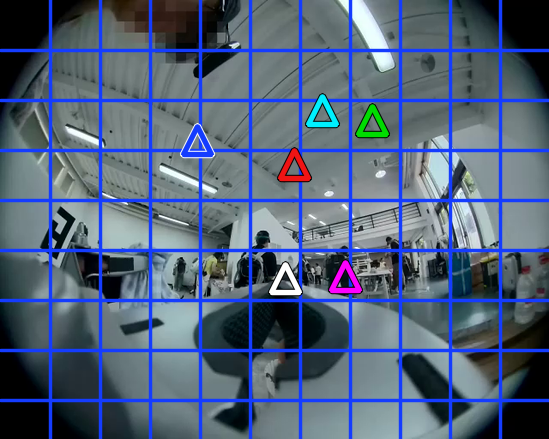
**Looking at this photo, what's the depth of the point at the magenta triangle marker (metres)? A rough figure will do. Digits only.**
2.3

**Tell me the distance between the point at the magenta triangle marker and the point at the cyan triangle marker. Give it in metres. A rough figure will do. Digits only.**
2.8

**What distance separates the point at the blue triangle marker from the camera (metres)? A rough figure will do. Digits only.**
1.5

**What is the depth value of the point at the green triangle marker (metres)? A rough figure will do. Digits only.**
1.1

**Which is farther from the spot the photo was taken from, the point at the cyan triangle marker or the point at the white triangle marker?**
point at the white triangle marker

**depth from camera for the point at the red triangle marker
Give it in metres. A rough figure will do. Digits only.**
2.2

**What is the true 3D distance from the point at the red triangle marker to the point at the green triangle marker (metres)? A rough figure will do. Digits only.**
1.4

